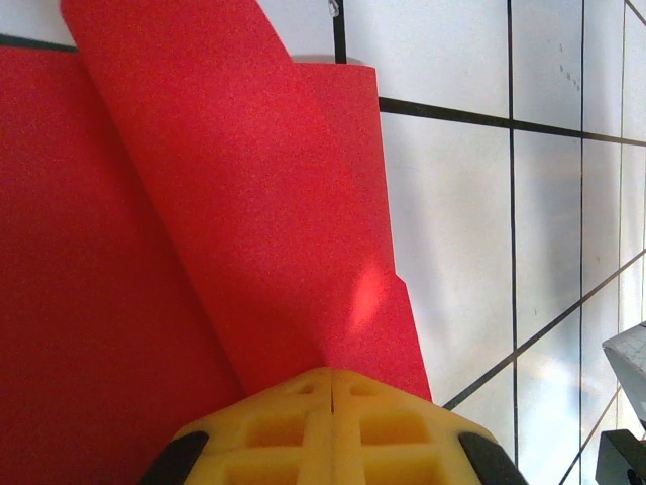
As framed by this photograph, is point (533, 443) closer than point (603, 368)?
Yes

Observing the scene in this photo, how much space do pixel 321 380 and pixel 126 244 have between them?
0.153 ft

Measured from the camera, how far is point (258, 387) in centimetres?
8.3

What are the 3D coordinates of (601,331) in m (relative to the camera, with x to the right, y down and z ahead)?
(0.199, 0.062, 0.280)

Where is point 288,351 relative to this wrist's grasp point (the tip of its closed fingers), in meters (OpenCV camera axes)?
(-0.008, -0.012, -0.009)

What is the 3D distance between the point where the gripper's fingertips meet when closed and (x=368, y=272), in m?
0.029

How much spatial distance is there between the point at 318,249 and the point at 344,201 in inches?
0.51

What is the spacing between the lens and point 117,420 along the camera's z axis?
0.217ft

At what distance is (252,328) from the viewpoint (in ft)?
0.261

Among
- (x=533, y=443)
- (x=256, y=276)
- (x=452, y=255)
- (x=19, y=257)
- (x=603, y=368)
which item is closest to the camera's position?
(x=19, y=257)

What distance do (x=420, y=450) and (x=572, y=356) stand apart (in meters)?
0.227

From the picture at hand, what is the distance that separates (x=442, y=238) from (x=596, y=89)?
7.82 inches

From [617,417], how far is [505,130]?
0.304 m

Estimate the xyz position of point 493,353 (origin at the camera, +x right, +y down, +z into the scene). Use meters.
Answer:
(0.070, 0.044, 0.162)

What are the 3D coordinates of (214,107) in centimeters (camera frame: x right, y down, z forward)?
(-1.9, -2.4, 7.0)

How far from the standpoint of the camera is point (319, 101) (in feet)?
0.301

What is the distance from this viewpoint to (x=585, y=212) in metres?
0.243

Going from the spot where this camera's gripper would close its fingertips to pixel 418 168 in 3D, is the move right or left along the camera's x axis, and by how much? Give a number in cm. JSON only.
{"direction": "right", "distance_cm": 2.8}

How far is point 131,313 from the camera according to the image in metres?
0.067

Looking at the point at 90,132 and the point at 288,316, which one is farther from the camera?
the point at 288,316

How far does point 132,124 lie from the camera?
0.206 feet

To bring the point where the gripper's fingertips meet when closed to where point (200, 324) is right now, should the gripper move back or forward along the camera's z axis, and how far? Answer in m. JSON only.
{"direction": "back", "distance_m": 0.018}

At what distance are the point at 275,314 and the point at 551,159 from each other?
0.592ft

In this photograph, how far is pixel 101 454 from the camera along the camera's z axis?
2.55 inches

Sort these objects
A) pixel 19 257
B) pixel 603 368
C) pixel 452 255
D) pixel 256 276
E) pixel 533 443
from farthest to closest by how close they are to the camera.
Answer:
pixel 603 368 > pixel 533 443 > pixel 452 255 > pixel 256 276 > pixel 19 257

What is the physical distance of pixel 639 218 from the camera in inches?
13.99

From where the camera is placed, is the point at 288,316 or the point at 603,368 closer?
the point at 288,316
